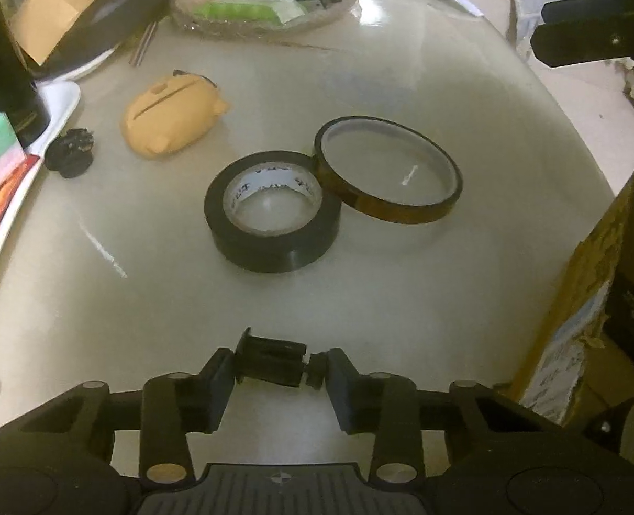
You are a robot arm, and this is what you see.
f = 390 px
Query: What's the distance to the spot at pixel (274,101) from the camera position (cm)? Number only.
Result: 27.7
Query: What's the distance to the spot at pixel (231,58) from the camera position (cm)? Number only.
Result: 31.8
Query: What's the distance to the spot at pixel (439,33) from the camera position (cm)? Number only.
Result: 35.9
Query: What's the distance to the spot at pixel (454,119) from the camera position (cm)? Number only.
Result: 27.1
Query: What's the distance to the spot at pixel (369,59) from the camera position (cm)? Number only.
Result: 31.5
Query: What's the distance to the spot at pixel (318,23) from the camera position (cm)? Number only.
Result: 34.7
